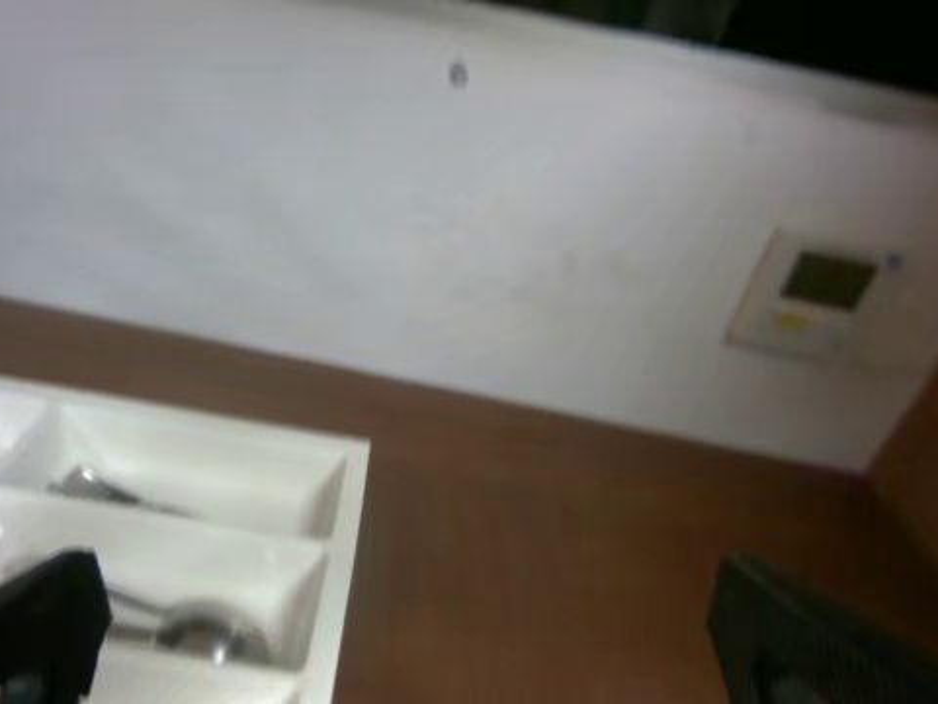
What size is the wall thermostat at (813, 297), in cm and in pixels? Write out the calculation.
Physical span ≈ 14.7 cm
Edges: (749, 286), (885, 310)
Apparent span = √((885 − 749)² + (310 − 286)²) = 138 px
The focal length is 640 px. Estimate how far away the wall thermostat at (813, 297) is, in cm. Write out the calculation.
Depth = focal length × physical span ÷ apparent span = 640 × 14.7 ÷ 138 = 68.2 cm
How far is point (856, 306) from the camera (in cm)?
65.3
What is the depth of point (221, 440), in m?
0.52
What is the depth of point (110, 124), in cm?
63.8
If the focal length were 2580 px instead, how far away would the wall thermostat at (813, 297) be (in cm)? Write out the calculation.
Depth = focal length × physical span ÷ apparent span = 2580 × 14.7 ÷ 138 = 274.8 cm
